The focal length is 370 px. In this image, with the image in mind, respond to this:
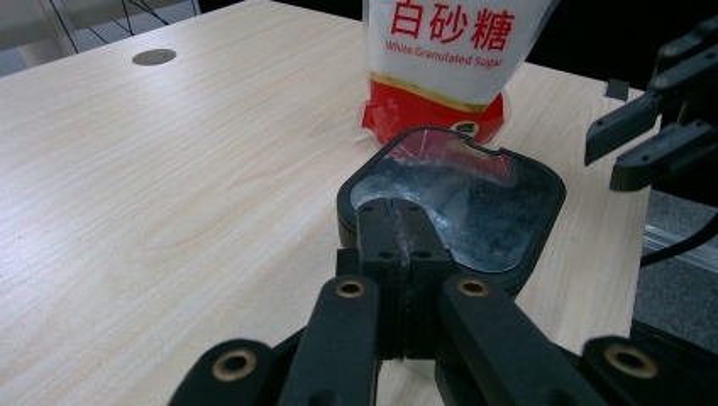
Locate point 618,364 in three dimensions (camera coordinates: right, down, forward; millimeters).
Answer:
(40, 25, 56)

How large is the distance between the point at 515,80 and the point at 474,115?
0.649 ft

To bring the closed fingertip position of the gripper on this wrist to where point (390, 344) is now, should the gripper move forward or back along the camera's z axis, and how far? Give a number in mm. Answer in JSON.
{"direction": "back", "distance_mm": 31}

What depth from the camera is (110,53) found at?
17.00 inches

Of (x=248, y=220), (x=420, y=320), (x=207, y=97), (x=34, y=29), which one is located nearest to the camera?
(x=420, y=320)

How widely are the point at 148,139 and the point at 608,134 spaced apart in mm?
333

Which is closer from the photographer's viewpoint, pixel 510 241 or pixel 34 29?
pixel 510 241

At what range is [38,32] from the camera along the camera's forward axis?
1.265 meters

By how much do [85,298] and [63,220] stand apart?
73 millimetres

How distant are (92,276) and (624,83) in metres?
0.521

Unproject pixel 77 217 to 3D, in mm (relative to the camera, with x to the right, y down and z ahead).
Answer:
(-188, 9, 243)

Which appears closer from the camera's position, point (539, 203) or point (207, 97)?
point (539, 203)

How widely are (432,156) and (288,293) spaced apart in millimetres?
111

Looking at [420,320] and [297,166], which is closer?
[420,320]

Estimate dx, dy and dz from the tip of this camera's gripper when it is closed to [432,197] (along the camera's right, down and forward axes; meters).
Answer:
(0.017, -0.010, 0.021)

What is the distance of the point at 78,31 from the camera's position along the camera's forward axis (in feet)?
4.434

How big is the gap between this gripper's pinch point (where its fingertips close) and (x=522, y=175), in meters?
0.061

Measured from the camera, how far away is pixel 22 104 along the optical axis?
0.344 meters

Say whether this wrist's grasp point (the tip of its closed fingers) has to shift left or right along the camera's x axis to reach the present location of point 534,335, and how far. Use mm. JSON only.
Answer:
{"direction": "right", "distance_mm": 18}

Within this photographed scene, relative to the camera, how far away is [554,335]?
194mm

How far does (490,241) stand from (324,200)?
16.7cm

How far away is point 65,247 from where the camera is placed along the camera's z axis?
22.5cm

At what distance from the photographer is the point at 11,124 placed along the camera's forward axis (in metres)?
0.319

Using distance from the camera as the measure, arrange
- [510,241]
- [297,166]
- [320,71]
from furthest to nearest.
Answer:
[320,71], [297,166], [510,241]

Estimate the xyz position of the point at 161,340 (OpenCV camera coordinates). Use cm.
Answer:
(-10.0, 7.0, 18.5)

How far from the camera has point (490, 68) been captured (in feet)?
0.766

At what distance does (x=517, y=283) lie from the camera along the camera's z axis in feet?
0.312
